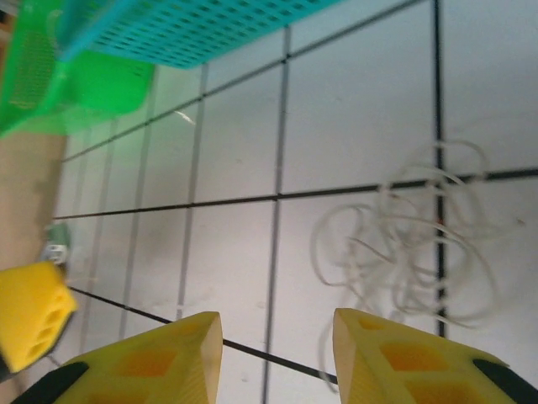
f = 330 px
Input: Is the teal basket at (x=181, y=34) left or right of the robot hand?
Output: Left
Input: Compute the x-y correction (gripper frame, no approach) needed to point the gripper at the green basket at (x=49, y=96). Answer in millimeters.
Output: Left by 205 mm, up by 27 mm
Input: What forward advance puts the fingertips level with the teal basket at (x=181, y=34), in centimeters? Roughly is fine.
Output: ~20 cm
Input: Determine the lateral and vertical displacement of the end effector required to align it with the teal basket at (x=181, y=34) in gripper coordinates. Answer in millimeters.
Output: Left by 65 mm, up by 77 mm
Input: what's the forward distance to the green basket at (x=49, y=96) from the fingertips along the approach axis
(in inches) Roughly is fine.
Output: ~10 in
